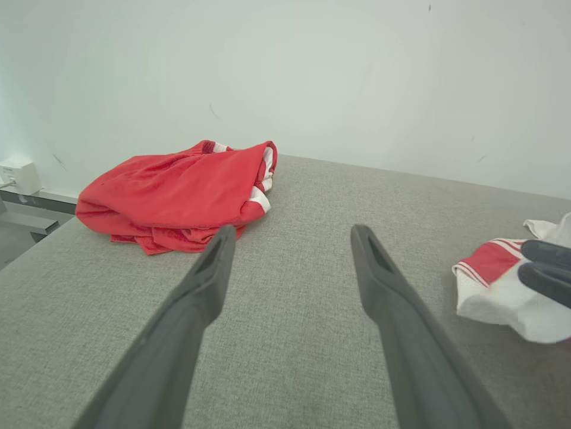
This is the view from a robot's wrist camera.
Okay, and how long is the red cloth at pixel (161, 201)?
roughly 7.9 in
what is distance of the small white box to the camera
roughly 29.8 in
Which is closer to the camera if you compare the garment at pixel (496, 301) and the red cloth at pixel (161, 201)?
the garment
